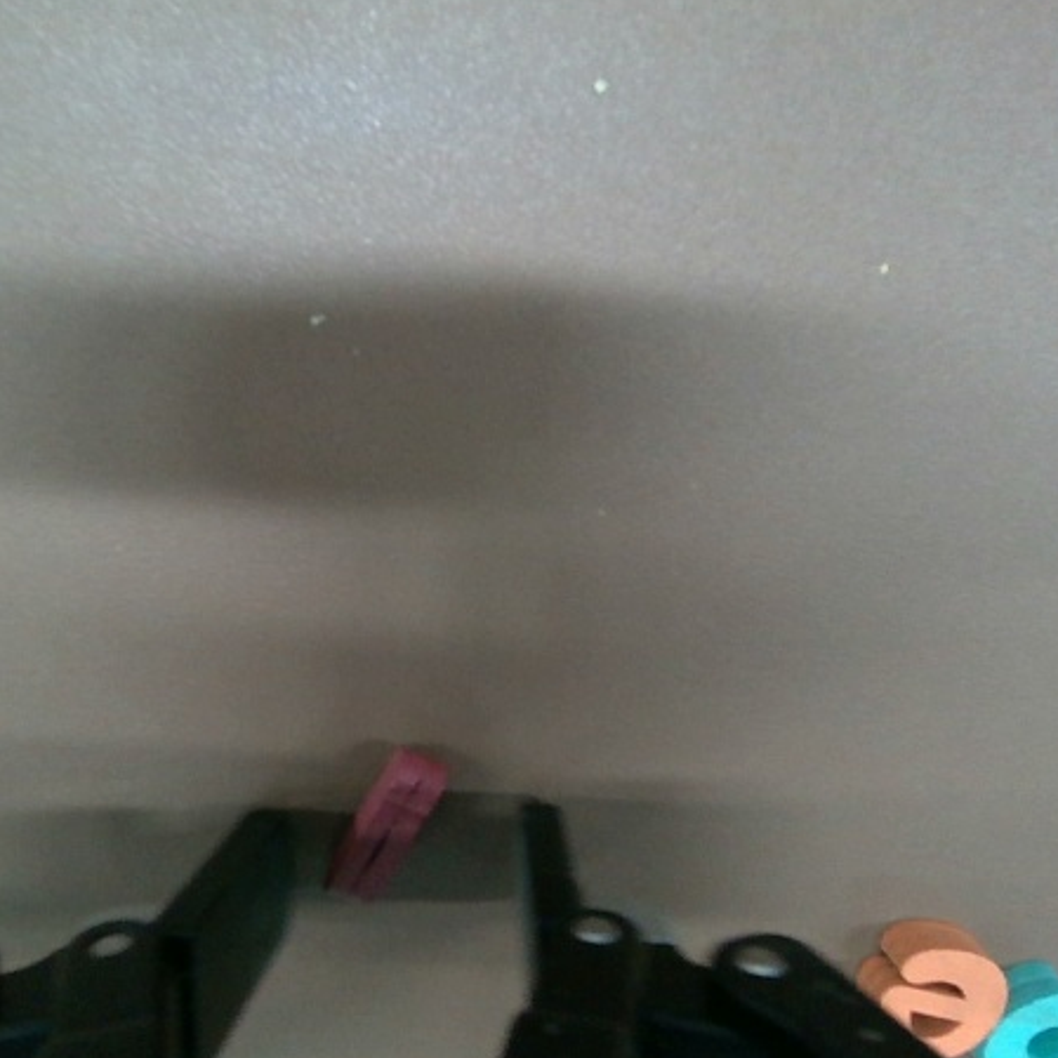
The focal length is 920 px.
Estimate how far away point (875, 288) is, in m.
0.13
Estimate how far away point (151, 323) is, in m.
0.13
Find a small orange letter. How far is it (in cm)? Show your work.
Location: (931, 976)
Edge pixels: (881, 936), (995, 1027)
Size in pixels = sqrt((995 - 881)^2 + (1027 - 936)^2) = 146 px
Real size ≈ 2.8 cm
Depth = focal length * real size / size in pixels = 920 * 2.8 / 146 = 17.6 cm
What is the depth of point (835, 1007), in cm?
9.9
